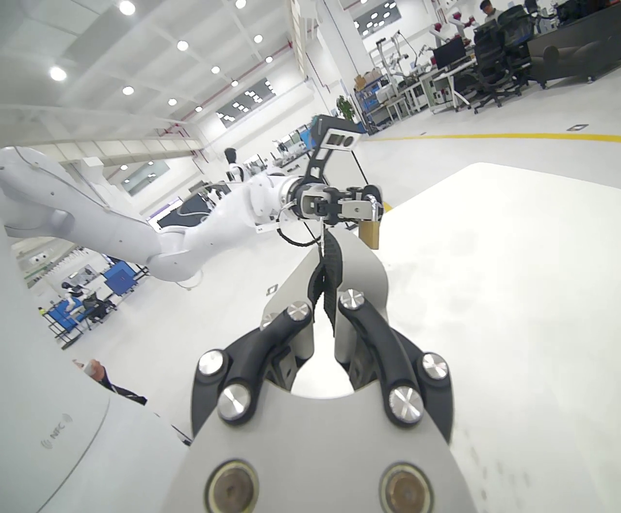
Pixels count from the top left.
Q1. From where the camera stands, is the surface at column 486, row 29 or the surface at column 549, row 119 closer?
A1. surface at column 549, row 119

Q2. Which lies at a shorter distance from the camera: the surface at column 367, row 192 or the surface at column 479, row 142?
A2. surface at column 367, row 192

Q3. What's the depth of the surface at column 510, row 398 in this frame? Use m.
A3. 0.20

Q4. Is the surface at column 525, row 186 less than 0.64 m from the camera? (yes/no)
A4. yes

